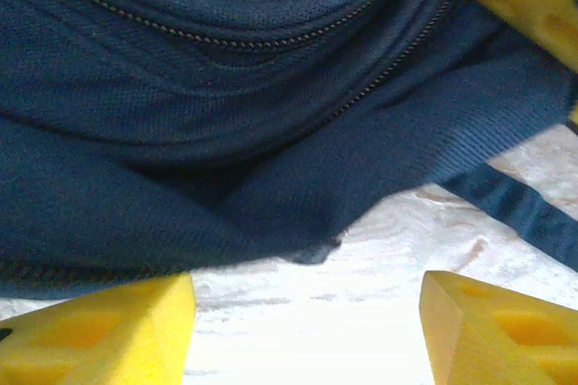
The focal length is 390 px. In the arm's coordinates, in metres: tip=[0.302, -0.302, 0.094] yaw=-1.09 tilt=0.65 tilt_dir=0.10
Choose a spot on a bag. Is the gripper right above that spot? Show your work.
Bag: pixel (211, 81)
Where the gripper would land: (258, 254)
Error right in the image ≈ -0.024 m
Error up in the image ≈ 0.056 m
Image right, in the arm's axes = (cos(yaw), sin(yaw)) = (cos(-1.09), sin(-1.09)) = (0.462, -0.887)
Image up, in the arm's axes = (-sin(yaw), cos(yaw)) = (0.887, 0.462)
Move = error right · image right + error up · image up = -0.024 · (0.462, -0.887) + 0.056 · (0.887, 0.462) = (0.039, 0.047) m
Goal = tip + move = (0.302, -0.302) + (0.039, 0.047) = (0.341, -0.255) m
Length of the move = √(0.039² + 0.047²) = 0.061 m
Lined up (within 0.02 m)? 0.061 ≥ 0.02, so no
